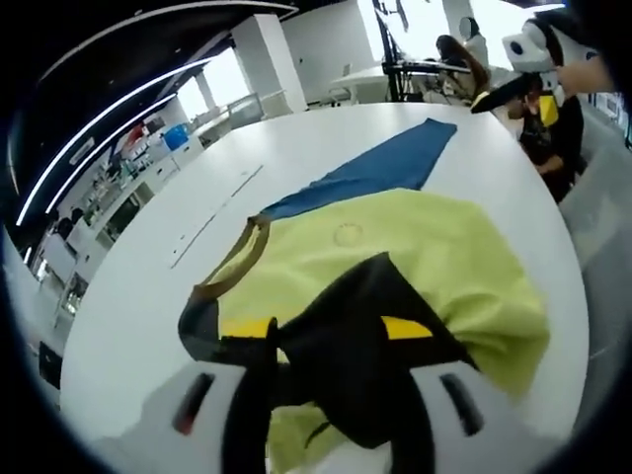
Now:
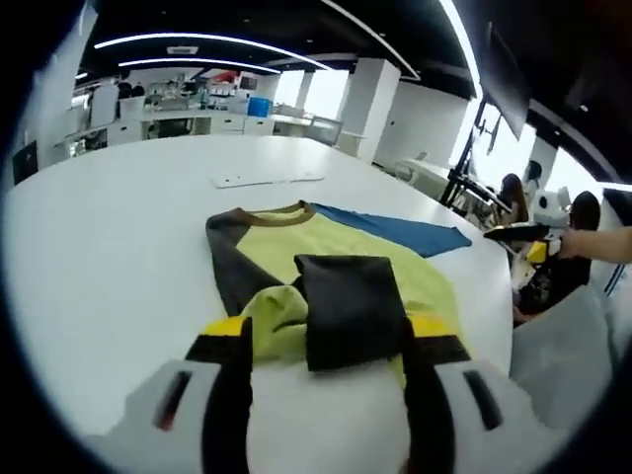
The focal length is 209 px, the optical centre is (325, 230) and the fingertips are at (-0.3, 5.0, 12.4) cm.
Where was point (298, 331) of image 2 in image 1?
[329, 432]
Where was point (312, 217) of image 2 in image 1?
[270, 233]
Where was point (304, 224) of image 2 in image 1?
[266, 250]
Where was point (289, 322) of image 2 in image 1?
[316, 430]
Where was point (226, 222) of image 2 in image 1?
[195, 313]
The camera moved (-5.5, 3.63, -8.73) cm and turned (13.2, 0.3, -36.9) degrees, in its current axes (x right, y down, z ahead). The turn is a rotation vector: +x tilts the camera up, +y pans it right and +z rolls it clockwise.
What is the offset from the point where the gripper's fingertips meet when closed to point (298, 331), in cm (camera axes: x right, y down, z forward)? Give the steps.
Match in image 1: (329, 432)
Lens distortion: too large to triangulate
Depth ≈ 14.7 cm
Right of the camera ≈ -2.0 cm
Down from the camera ≈ 7.8 cm
Offset = (right, down, depth) − fingertips = (-2.0, 7.8, 14.7) − (-0.3, 5.0, 12.4) = (-1.7, 2.8, 2.3) cm
Between the fingers? no
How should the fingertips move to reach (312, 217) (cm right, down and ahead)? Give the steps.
Match in image 1: (270, 233)
Lens distortion: small
Corrected for the turn = (270, 233) rotated by (-13.2, -0.3, 36.9) degrees = (263, 244)
Shift in x = 263 − 312 = -49 px
Pixels from centre = 263 − 325 = -62 px
Depth = (focal length × move right − pixels from centre × move ahead) ÷ shift = (209 × (-5.5) − (-62) × (-8.73)) ÷ (-49) = (-1149.5 − 541.26) ÷ (-49) = -1690.76 ÷ (-49) = 34.5 cm
Right of the camera = (x − centre x) × depth ÷ focal length = (312 − 325) × 34.5 ÷ 209 = -2.1 cm
Down from the camera = (y − centre y) × depth ÷ focal length = (217 − 230) × 34.5 ÷ 209 = -2.1 cm
Offset = (right, down, depth) − fingertips = (-2.1, -2.1, 34.5) − (-0.3, 5.0, 12.4) = (-1.8, -7.1, 22.1) cm
Between the fingers? no
